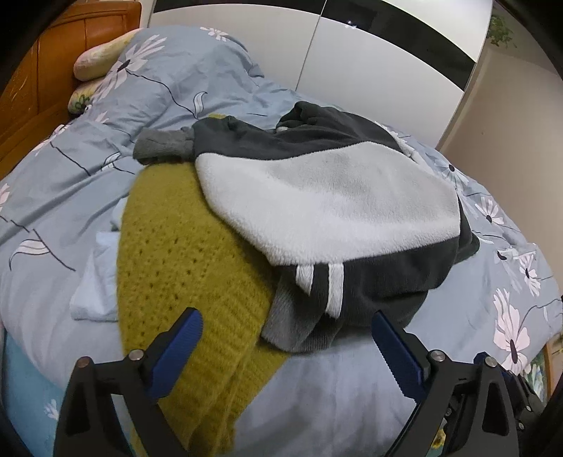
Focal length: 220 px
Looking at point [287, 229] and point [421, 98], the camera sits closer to point [287, 229].
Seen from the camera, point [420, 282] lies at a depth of 145 millimetres.
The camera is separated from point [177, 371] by 75 millimetres.
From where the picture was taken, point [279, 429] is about 112 millimetres away.
